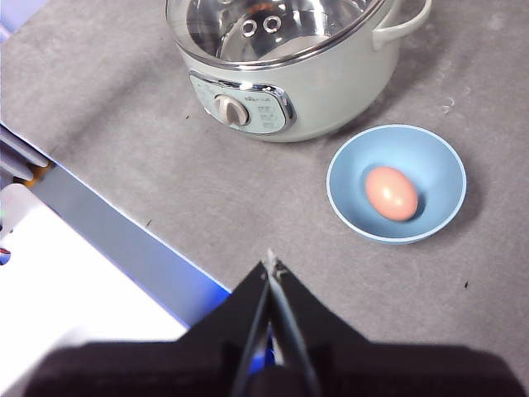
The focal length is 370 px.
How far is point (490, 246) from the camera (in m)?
0.346
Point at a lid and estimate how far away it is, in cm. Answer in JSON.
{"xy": [273, 30], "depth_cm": 49.8}
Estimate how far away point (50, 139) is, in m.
0.558
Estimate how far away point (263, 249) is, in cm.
39.9
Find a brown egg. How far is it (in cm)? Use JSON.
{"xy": [392, 192], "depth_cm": 35.7}
